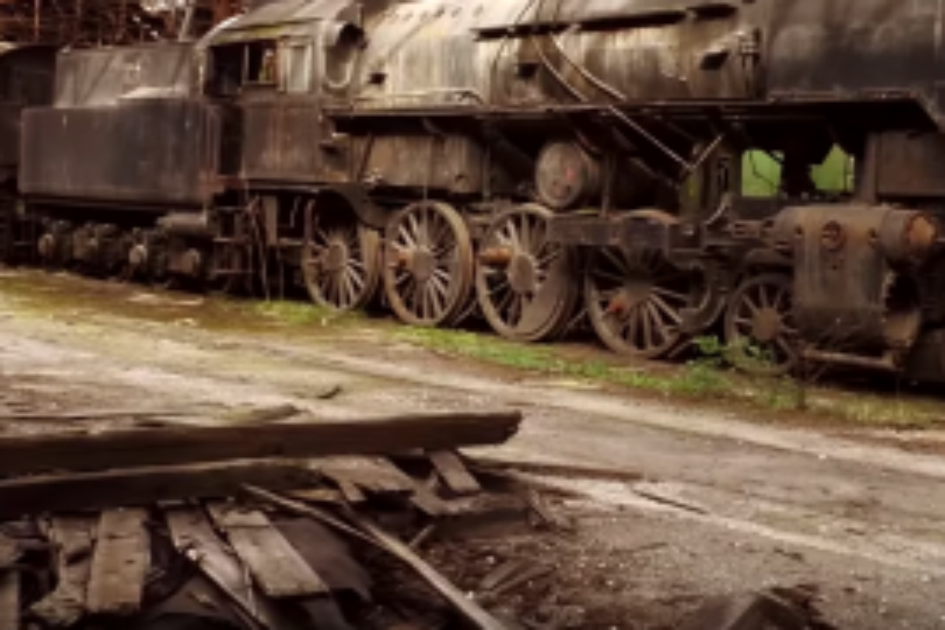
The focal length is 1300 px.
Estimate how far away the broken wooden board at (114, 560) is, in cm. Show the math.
Edges: (129, 508), (112, 613)
True size ≈ 34.4 cm
Size in the image = √((129 − 112)² + (613 − 508)²) = 106 px
Depth = focal length × true size / size in the image = 1300 × 34.4 / 106 = 421.9 cm
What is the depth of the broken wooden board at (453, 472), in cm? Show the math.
Edges: (436, 450), (468, 494)
True size ≈ 23.7 cm
Size in the image = √((468 − 436)² + (494 − 450)²) = 54 px
Depth = focal length × true size / size in the image = 1300 × 23.7 / 54 = 570.6 cm
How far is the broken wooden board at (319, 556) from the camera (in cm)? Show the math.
Edges: (297, 518), (367, 600)
True size ≈ 37.1 cm
Size in the image = √((367 − 297)² + (600 − 518)²) = 108 px
Depth = focal length × true size / size in the image = 1300 × 37.1 / 108 = 446.6 cm
